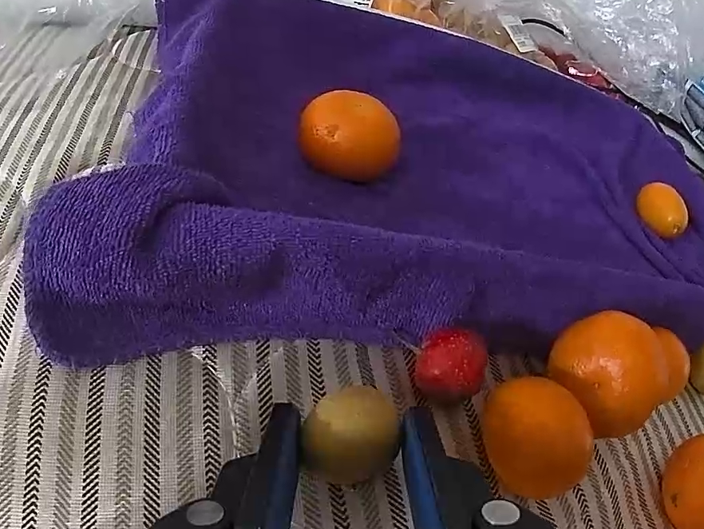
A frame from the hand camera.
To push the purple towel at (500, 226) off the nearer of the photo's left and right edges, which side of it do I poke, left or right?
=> left
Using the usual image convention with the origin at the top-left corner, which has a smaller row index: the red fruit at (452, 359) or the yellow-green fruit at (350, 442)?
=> the red fruit
